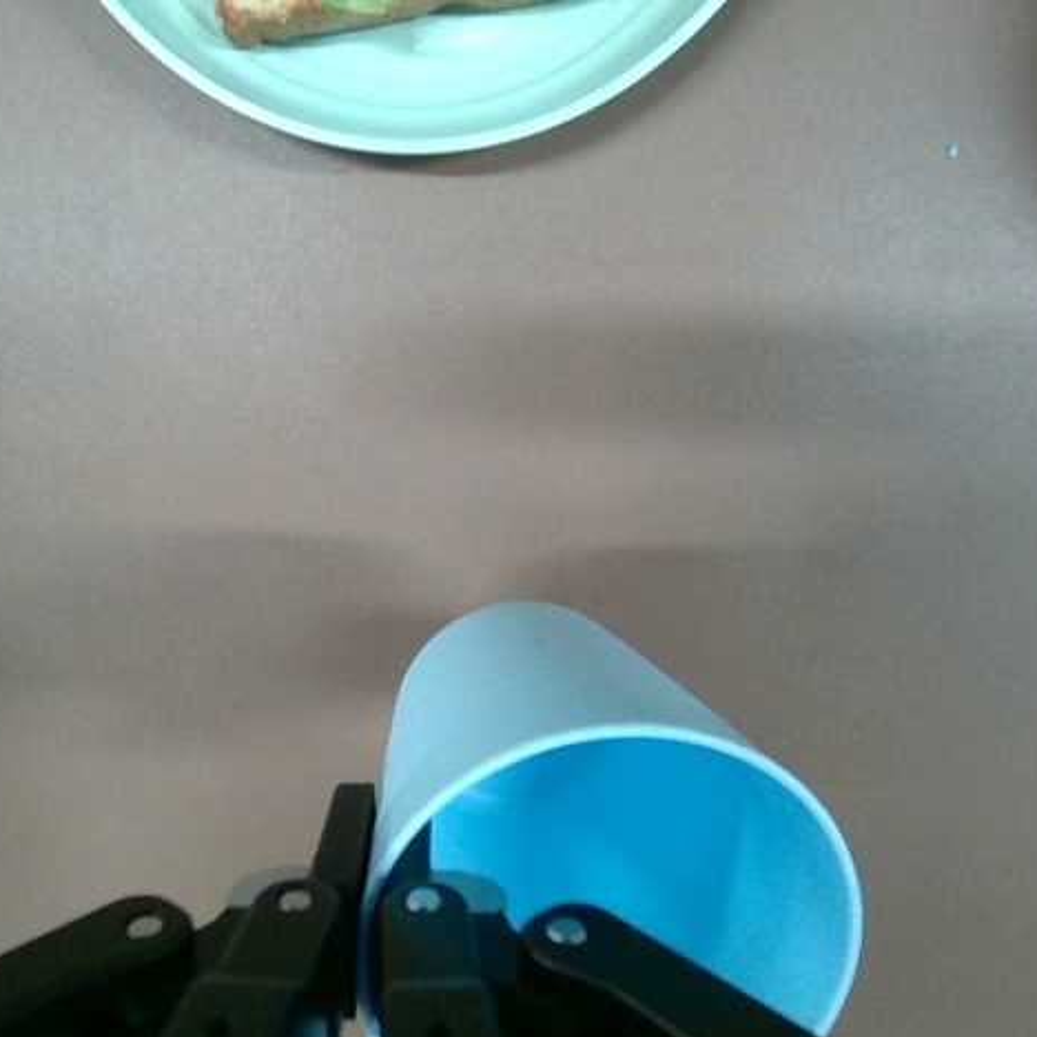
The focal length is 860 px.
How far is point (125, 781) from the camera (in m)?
0.29
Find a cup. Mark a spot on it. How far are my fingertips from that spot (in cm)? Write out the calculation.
Where the fingertips would meet: at (380, 866), depth ≈ 16.4 cm
Cup: at (568, 774), depth ≈ 21.7 cm
Ahead = object depth - fingertip depth = 21.7 - 16.4 = 5.3 cm
Right of the fingertips ≈ 4.4 cm
Down from the fingertips ≈ -0.3 cm
Total distance = sqrt(ahead^2 + right^2 + down^2) = sqrt(5.3^2 + 4.4^2 + (-0.3)^2) = 6.9 cm
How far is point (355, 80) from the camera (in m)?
0.23
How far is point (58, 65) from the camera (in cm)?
23.3
